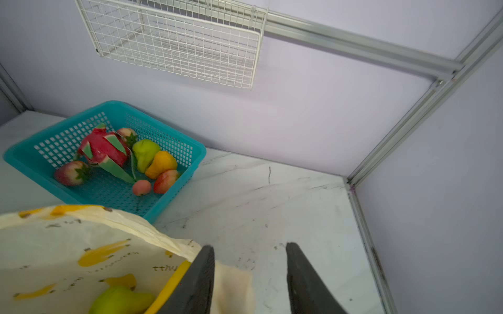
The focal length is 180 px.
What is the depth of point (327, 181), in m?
0.629
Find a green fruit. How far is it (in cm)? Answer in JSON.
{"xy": [145, 148], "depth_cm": 49.0}
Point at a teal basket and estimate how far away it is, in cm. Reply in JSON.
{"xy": [42, 153], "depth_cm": 42.1}
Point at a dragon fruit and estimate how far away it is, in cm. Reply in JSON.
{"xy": [103, 147], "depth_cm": 44.3}
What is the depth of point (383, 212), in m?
0.530
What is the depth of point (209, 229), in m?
0.447
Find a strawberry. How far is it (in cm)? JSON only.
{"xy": [72, 173], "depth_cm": 42.4}
